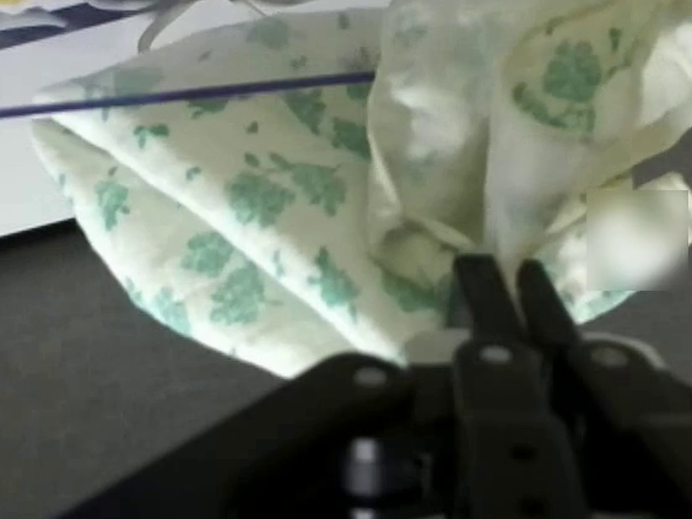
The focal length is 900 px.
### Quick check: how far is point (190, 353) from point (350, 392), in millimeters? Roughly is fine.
around 536mm

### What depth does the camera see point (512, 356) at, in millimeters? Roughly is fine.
around 129mm

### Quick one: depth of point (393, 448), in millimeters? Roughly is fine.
around 122mm

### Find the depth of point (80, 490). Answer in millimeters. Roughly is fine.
around 579mm

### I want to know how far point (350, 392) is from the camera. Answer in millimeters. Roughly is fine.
around 118mm

